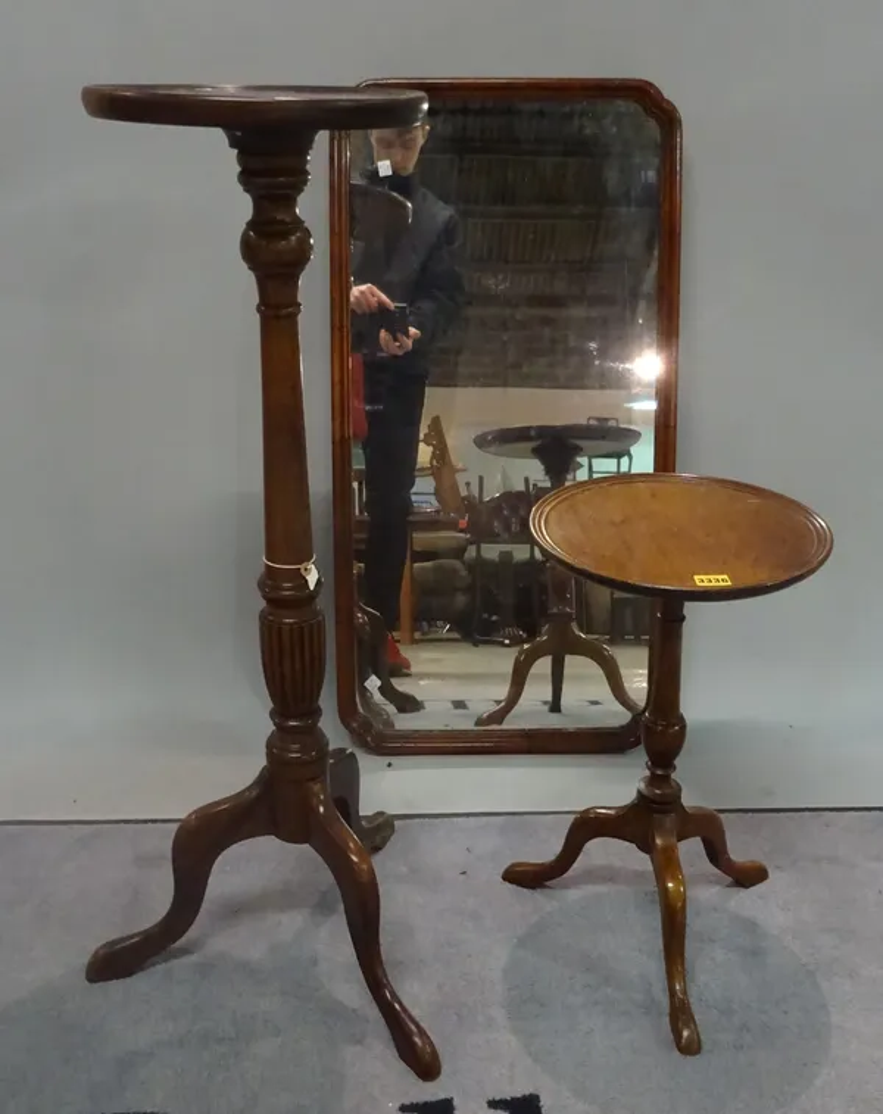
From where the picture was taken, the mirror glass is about 1.9 m away.
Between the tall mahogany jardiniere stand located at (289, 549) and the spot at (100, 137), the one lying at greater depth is the spot at (100, 137).
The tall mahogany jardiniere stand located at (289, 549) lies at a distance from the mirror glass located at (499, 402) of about 0.4 m.
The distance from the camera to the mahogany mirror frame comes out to 1.9 m.
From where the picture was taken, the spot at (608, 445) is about 1.9 m away.
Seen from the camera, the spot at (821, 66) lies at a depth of 1.9 m.
